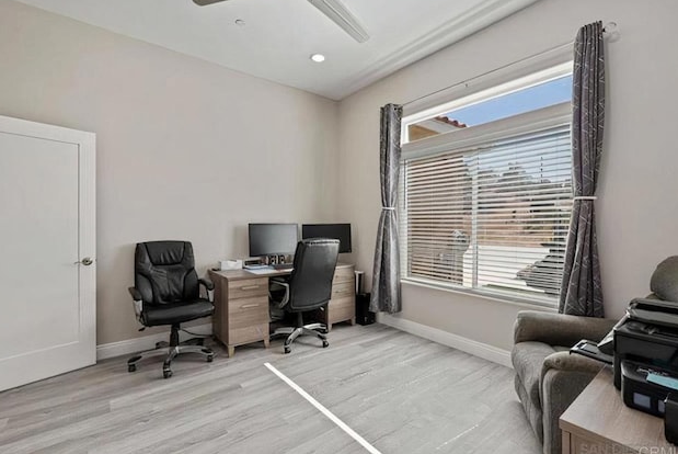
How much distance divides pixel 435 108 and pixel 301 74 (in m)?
1.67

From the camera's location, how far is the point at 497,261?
2835 mm

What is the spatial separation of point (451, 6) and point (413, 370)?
3086 millimetres

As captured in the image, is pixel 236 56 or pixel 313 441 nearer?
pixel 313 441

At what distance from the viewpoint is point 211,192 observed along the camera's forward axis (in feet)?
11.5

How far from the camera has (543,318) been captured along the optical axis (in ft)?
6.46

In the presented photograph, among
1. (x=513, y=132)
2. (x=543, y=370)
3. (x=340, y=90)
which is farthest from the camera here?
(x=340, y=90)

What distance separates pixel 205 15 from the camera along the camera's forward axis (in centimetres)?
270

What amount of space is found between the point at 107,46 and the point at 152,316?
254 cm

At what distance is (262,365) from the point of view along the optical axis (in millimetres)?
2763

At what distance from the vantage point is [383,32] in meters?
2.95

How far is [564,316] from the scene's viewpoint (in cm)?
198

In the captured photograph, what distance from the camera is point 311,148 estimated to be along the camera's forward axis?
4.32 meters

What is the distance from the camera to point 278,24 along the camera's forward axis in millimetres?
2830

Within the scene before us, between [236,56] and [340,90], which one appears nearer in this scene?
[236,56]

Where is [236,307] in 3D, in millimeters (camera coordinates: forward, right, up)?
(2986, -986, -771)

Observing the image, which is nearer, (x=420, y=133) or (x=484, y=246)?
(x=484, y=246)

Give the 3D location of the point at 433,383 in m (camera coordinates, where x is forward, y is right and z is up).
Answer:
(2.43, 0.74, -1.22)

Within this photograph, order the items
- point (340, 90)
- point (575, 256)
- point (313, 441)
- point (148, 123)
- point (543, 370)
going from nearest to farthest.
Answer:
point (543, 370), point (313, 441), point (575, 256), point (148, 123), point (340, 90)

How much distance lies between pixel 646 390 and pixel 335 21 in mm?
2687

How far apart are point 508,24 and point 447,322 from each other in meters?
2.79

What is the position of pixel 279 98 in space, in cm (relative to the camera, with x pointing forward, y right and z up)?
(402, -77, 167)

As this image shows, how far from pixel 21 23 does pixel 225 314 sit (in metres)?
2.97
